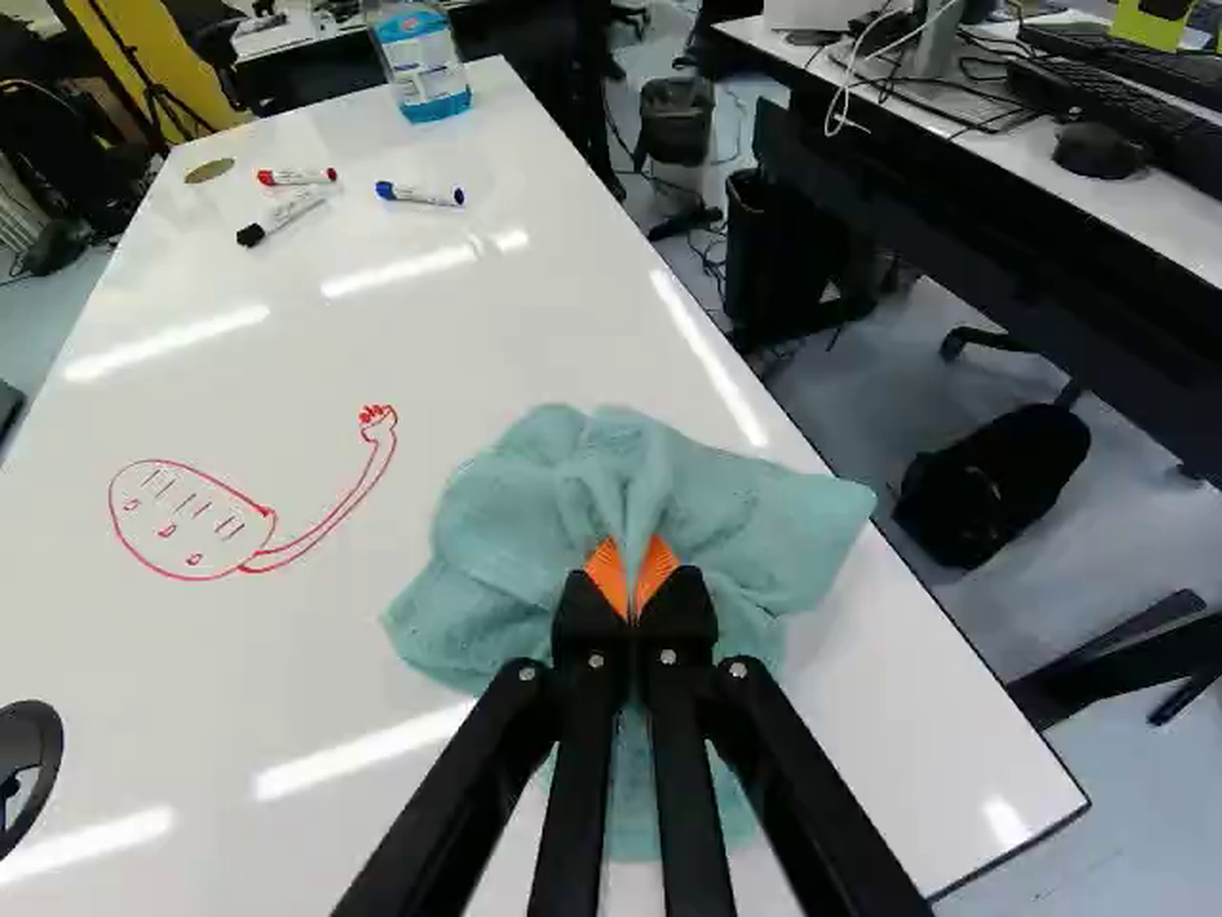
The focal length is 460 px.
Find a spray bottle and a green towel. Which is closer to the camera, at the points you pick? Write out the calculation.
Spray bottle: pixel (419, 65), depth ~ 62.2 cm
Green towel: pixel (514, 518), depth ~ 20.4 cm
Comparison: 20.4 < 62.2
Answer: green towel
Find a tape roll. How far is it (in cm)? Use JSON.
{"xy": [209, 170], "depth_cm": 65.1}
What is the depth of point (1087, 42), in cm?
61.6
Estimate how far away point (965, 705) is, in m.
0.20
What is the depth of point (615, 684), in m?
0.12
